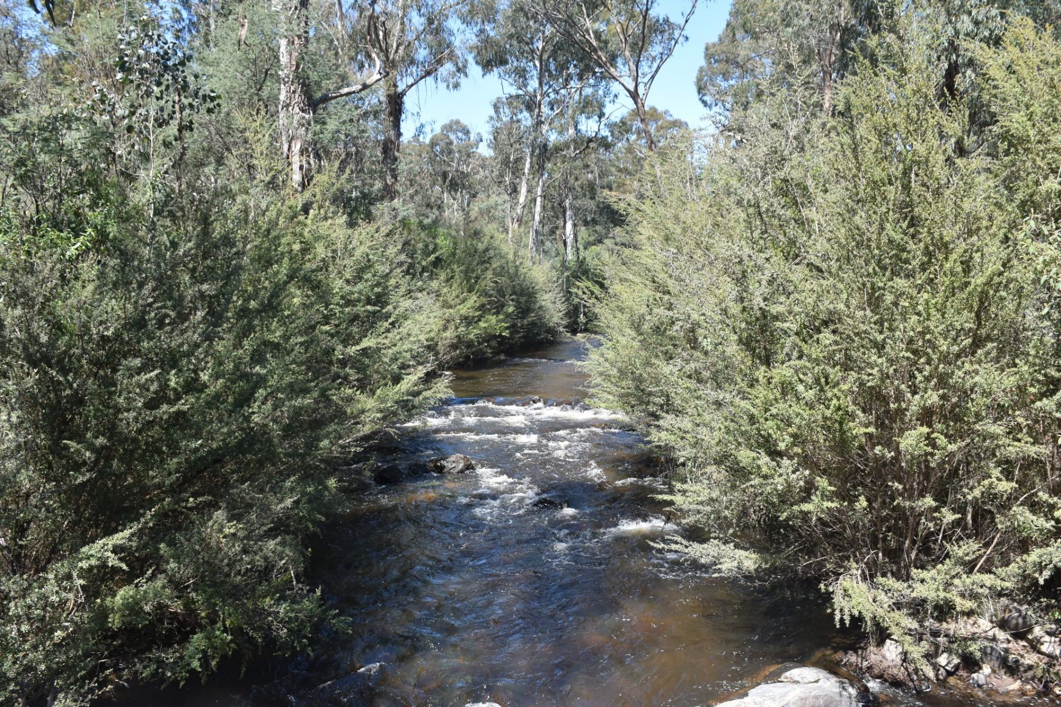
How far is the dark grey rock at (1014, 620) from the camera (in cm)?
448.0
